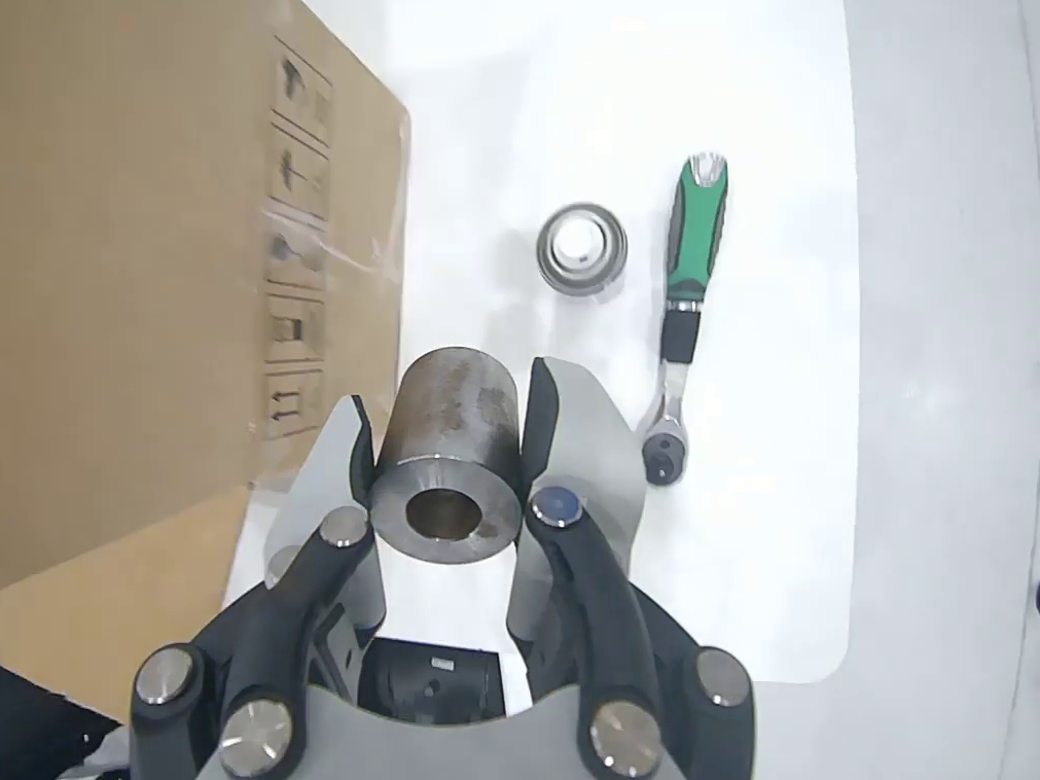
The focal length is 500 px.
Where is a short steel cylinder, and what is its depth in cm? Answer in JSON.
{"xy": [451, 461], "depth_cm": 10.4}
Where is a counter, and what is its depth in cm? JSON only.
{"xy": [542, 38], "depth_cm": 32.4}
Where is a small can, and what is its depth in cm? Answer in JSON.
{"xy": [580, 248], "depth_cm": 23.3}
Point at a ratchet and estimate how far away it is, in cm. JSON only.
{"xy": [685, 319], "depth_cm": 30.1}
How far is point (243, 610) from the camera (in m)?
0.084
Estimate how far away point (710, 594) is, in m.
0.330
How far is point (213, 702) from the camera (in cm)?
7.1
